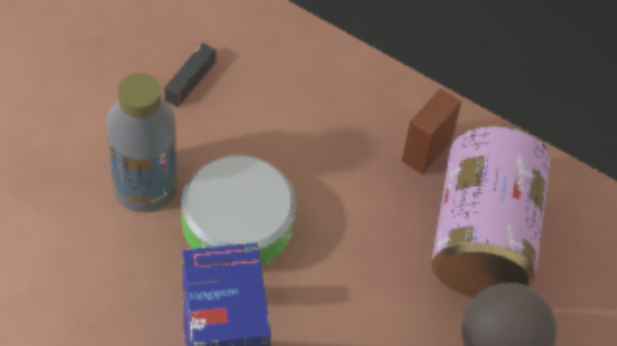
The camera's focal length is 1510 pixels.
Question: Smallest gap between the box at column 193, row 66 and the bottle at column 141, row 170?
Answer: 0.052 m

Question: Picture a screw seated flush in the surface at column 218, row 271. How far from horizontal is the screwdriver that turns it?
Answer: 90°

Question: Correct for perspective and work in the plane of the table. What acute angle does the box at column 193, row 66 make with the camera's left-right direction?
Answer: 58°

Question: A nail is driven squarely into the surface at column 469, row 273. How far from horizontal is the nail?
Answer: 0°

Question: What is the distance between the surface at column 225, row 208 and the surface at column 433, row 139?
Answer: 0.166 m

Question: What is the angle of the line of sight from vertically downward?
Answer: 34°

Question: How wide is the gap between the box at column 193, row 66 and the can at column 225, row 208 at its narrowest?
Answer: 0.075 m

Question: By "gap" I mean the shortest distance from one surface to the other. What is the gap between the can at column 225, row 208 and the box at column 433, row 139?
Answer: 0.098 m

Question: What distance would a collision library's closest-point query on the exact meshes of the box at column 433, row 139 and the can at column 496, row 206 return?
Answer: 0.012 m

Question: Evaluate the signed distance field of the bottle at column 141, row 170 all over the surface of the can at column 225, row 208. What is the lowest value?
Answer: 0.012 m

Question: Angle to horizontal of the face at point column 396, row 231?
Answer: 0°

